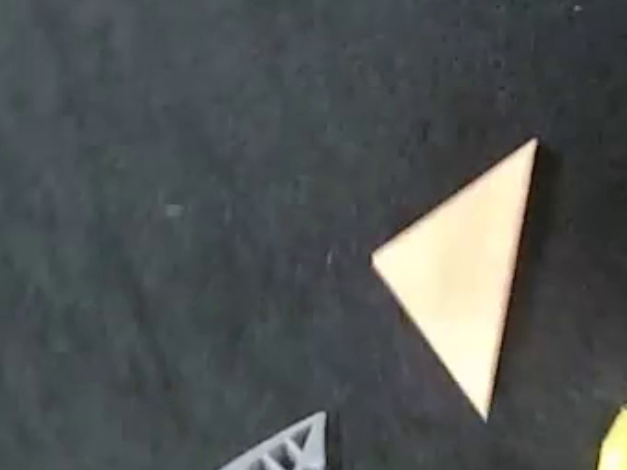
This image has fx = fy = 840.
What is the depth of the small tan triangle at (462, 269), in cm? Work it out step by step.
True span ≈ 2.5 cm
Opposite edges: (373, 253), (513, 279)
Apparent span = sqrt((513 - 373)^2 + (279 - 253)^2) = 142 px
Distance = focal length * true span / apparent span = 840 * 2.5 / 142 = 14.8 cm
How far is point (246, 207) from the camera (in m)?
0.153
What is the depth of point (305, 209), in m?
0.151
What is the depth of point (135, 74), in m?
0.152
